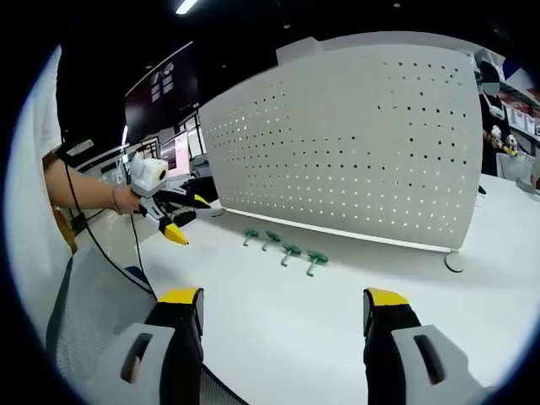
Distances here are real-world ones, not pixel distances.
The Euclidean distance from pixel (236, 338) to pixel (261, 337) measures 0.035 meters.
Measured from the camera, pixel (198, 294) is 0.092 meters away.
The camera sees pixel (386, 139) at a depth of 0.241 meters.
The camera sees pixel (370, 294) at a depth of 0.091 meters.
Looking through the camera, pixel (261, 337) is about 0.190 meters away.
Relative to the camera, pixel (236, 338) sits at a depth of 0.191 meters.
